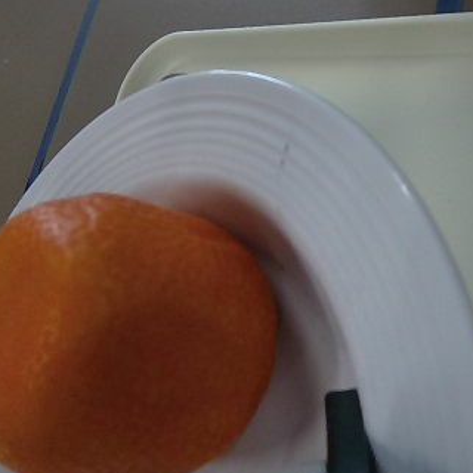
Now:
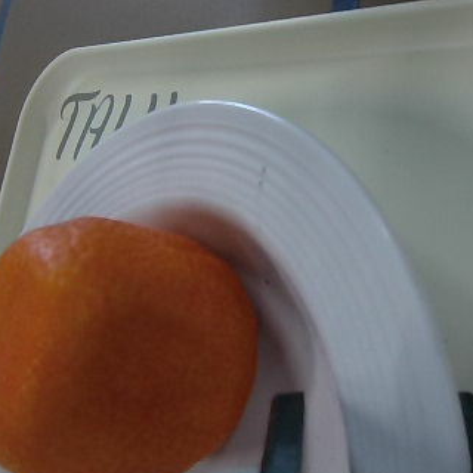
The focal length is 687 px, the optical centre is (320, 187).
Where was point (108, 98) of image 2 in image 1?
hidden
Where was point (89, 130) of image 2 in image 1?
hidden
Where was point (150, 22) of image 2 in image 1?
[250, 13]
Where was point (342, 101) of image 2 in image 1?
[443, 92]
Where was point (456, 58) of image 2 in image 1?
out of view
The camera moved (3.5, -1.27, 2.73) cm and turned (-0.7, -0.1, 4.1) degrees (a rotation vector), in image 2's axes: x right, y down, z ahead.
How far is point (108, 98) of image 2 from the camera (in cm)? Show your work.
In image 1: hidden, so can't triangulate
Estimated depth: about 29.7 cm
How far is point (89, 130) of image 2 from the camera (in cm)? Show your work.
In image 1: hidden, so can't triangulate
Estimated depth: about 30.0 cm
